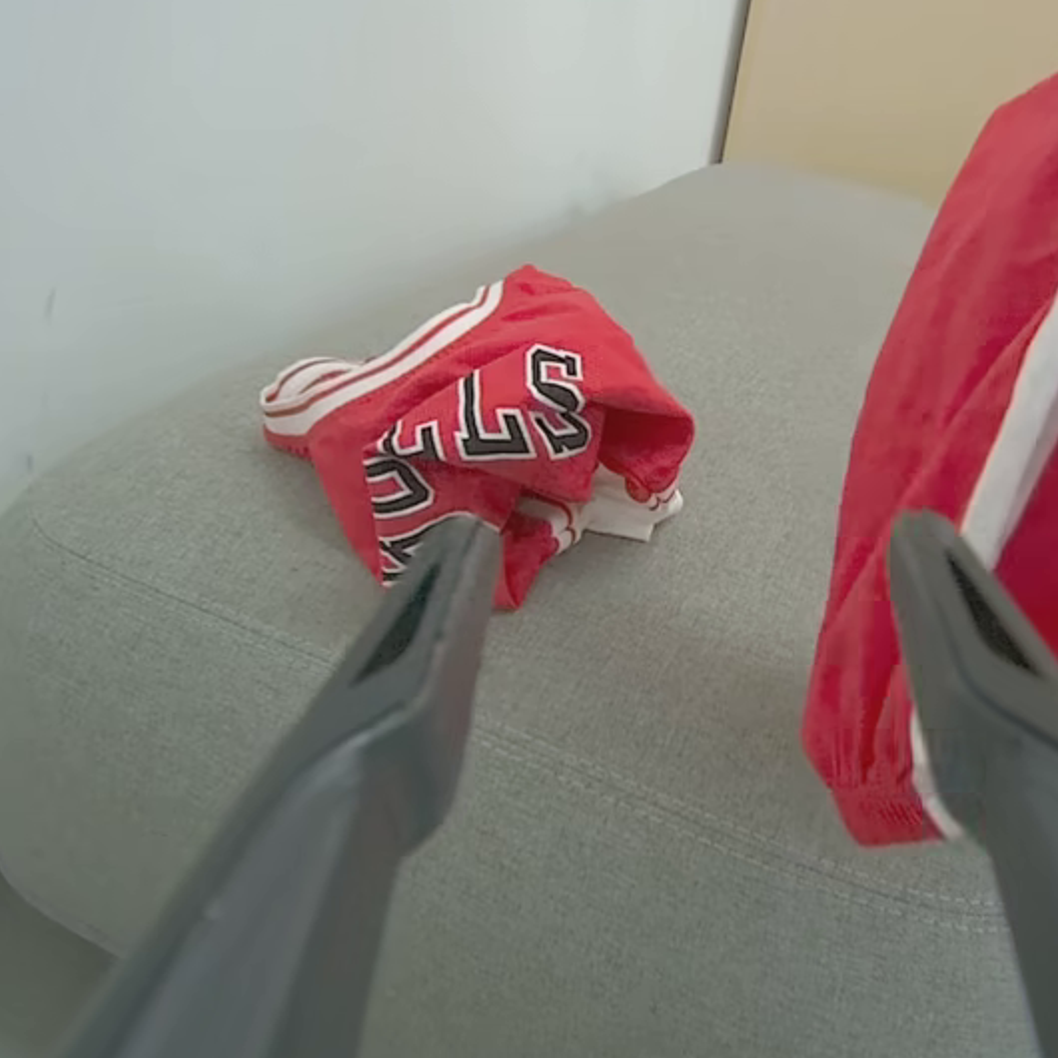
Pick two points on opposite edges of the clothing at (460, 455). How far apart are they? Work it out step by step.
Physical span ~ 14.8 cm
Endpoints: (337, 520), (641, 361)
Apparent span = sqrt((641 - 337)**2 + (520 - 361)**2) = 343 px
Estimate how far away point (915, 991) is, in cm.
34.5
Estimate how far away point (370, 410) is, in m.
0.412
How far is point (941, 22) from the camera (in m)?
1.421
